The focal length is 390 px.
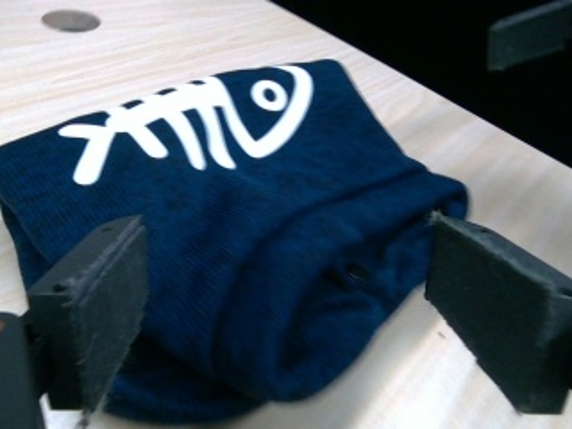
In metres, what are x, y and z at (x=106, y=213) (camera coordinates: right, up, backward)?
(-0.069, 0.000, -0.143)

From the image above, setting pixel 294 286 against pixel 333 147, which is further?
pixel 333 147

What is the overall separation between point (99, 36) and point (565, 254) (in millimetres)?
404

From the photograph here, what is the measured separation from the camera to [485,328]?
3.18 inches

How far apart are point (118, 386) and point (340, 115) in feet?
0.60

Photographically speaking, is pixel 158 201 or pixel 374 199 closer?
pixel 158 201

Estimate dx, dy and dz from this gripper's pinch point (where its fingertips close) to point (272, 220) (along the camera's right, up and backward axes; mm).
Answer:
(-6, 5, -44)

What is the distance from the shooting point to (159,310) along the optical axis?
12.7 cm

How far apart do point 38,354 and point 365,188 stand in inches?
6.61

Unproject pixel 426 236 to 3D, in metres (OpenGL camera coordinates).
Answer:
(0.069, -0.011, -0.197)

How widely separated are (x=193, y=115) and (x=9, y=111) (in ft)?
0.48

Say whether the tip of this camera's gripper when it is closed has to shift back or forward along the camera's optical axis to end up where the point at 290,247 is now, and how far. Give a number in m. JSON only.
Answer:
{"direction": "forward", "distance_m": 0.033}

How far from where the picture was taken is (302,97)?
232 mm

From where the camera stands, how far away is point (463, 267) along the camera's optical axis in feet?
0.28

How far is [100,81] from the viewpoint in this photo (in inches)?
11.25

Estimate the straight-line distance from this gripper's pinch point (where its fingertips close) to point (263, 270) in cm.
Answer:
2.7

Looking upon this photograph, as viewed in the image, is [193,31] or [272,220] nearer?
[272,220]

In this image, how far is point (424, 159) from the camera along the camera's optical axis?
0.32 metres

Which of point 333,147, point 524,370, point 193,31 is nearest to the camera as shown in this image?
point 524,370

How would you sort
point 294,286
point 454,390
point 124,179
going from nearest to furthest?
point 294,286
point 124,179
point 454,390

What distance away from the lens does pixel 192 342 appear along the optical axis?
0.12m

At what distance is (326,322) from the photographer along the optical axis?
14.7 centimetres

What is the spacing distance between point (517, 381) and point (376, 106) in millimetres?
315

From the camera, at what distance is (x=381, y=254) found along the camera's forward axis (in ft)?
0.60

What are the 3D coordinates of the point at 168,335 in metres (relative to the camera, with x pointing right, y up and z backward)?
(-0.039, -0.040, -0.125)

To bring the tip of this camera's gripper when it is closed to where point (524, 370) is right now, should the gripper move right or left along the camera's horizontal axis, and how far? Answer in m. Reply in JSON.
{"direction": "right", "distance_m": 0.042}

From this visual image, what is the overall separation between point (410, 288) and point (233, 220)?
0.09 metres
